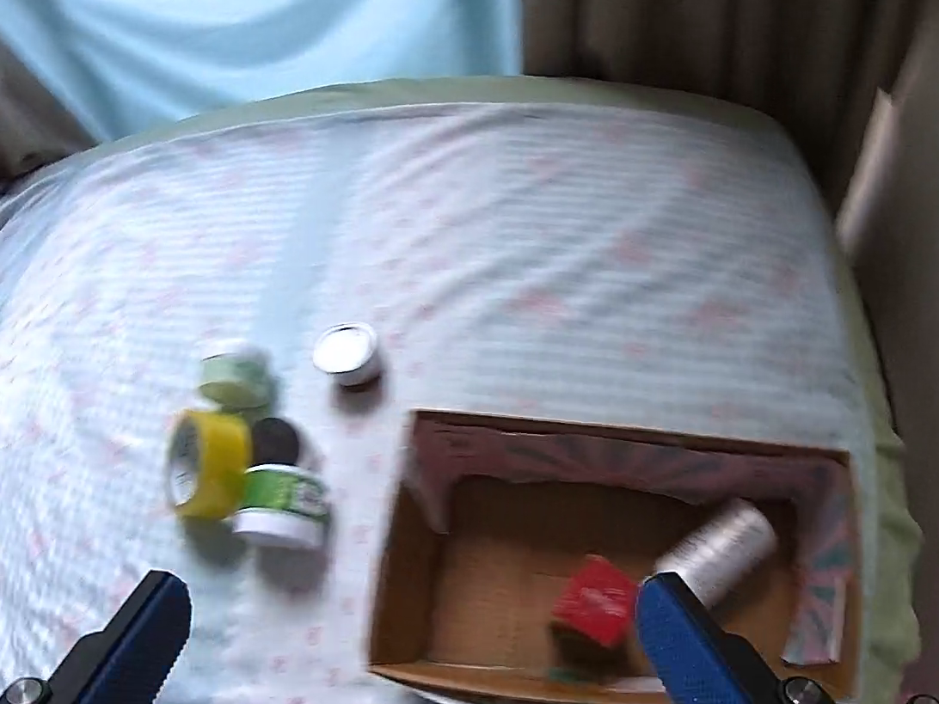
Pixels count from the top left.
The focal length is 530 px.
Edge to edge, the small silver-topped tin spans 0.060 m.
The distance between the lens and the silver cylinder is 0.313 m.
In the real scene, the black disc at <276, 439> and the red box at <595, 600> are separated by 0.282 m, point to point.
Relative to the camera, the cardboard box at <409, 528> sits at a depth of 0.347 m.
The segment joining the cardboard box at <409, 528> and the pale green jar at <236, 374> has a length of 0.221 m.
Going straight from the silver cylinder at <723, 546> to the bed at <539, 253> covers 0.327 m.
